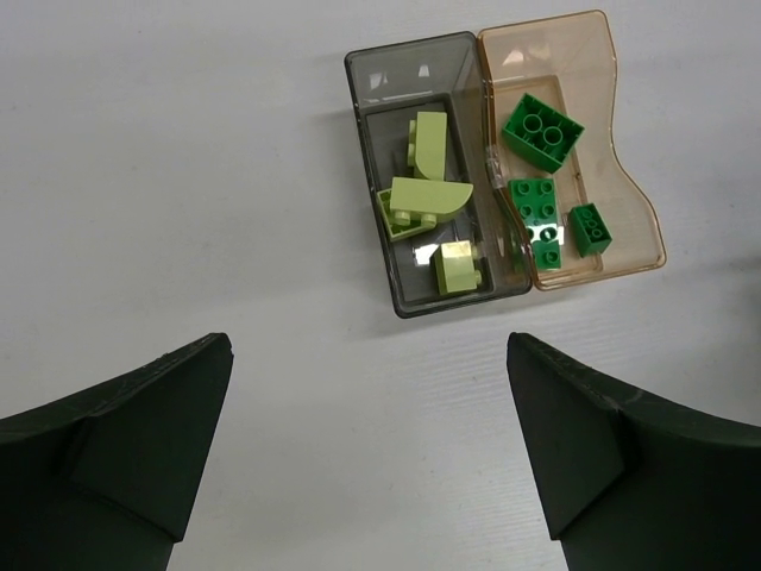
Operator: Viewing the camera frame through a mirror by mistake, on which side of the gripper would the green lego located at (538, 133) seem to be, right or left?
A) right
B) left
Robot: B) left
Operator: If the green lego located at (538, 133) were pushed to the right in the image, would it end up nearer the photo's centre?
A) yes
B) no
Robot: B) no
